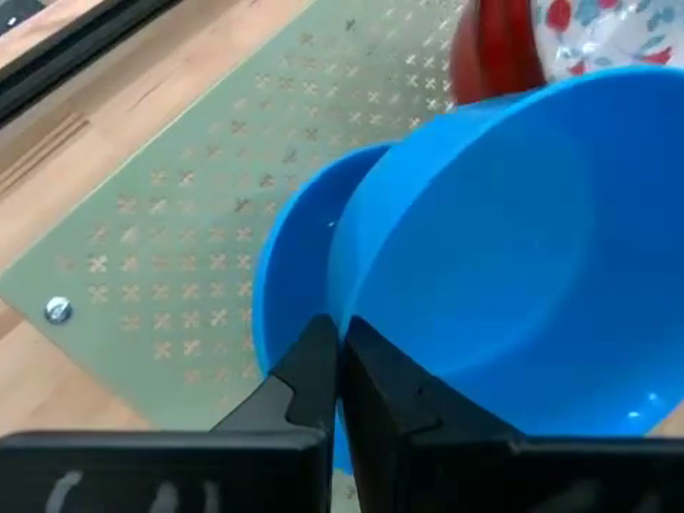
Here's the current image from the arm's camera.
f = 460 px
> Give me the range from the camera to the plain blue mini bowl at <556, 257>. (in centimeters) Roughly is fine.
around 15 cm
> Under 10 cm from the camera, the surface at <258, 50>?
no
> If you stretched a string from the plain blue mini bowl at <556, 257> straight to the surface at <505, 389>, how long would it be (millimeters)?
around 45 mm
